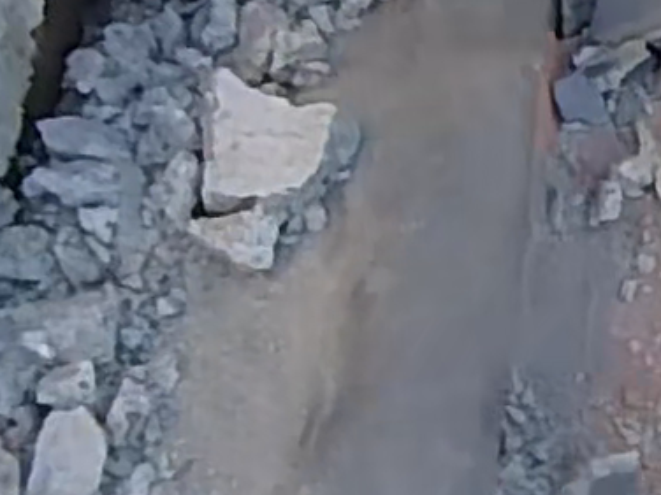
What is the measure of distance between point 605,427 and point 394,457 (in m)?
0.097

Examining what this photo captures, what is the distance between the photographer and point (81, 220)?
417 millimetres

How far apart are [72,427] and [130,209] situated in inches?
3.68

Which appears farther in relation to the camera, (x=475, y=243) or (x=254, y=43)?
(x=254, y=43)

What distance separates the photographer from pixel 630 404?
1.354 ft

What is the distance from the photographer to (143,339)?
39.4 cm

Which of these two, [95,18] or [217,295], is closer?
[217,295]

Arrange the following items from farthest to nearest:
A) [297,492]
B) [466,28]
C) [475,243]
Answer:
[466,28] > [475,243] > [297,492]

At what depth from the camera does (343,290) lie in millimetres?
385

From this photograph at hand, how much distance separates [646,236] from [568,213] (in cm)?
3.1

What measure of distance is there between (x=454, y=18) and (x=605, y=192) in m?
0.088

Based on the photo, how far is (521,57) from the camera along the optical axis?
0.433 metres

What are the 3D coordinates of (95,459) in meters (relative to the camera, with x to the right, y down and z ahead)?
(-0.069, 0.062, 0.353)

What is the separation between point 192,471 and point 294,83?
162mm

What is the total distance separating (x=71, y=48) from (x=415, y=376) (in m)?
0.199

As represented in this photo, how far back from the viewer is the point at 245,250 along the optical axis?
1.303ft

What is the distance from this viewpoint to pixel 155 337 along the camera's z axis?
0.395 metres

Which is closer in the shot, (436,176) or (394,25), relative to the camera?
(436,176)

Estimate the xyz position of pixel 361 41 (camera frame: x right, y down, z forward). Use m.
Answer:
(0.012, -0.080, 0.471)

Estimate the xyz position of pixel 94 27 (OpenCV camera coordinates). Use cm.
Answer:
(-9.1, -8.5, 47.5)

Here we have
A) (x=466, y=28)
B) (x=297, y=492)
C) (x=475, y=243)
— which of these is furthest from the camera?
(x=466, y=28)

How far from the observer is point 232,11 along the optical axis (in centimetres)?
46.0

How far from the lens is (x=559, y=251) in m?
0.446
